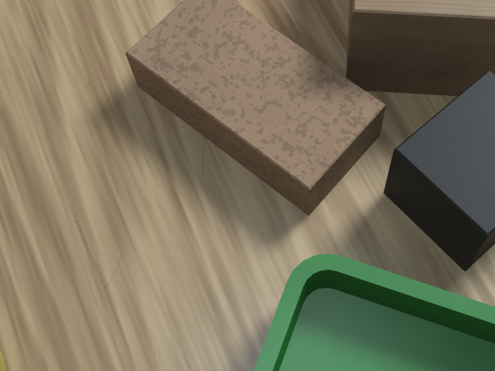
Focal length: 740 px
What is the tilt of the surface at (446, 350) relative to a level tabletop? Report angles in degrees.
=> 0 deg.
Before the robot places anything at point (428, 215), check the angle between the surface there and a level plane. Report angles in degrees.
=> 90 deg.
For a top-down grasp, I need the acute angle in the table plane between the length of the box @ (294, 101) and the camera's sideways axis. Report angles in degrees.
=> 41 deg.
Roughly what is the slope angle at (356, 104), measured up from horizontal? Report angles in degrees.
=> 0 deg.
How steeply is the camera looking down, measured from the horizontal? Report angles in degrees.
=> 65 deg.
